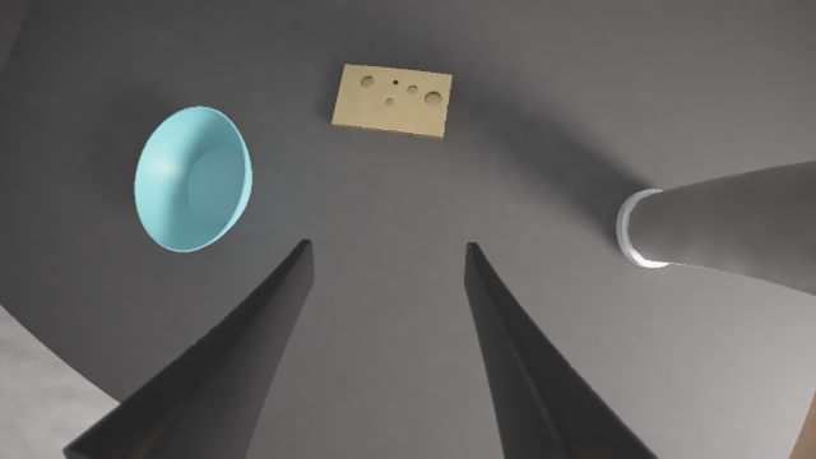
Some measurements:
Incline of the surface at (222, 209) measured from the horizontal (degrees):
0
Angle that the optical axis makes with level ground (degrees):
83
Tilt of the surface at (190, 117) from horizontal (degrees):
71
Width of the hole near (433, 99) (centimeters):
2
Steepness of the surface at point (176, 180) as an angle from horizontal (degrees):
61
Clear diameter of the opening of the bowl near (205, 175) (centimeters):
16
